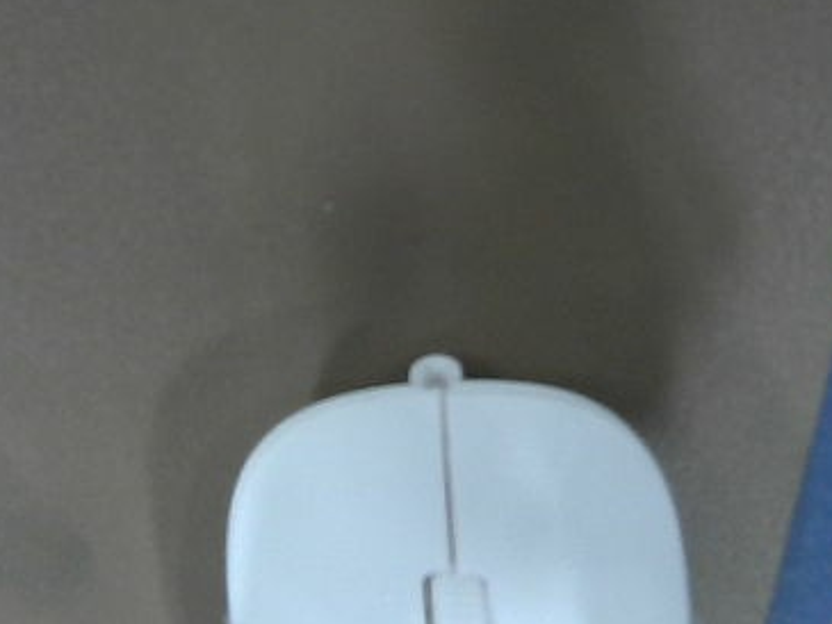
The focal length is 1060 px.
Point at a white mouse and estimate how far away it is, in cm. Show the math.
Location: (459, 549)
Opposite edges: (229, 546), (680, 546)
Span in the image = 680 - 229 = 451 px
Actual span ~ 5.5 cm
Distance = focal length * actual span / span in the image = 1060 * 5.5 / 451 = 12.9 cm
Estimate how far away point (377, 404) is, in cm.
12.4
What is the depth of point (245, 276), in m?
0.13
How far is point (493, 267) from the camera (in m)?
0.13
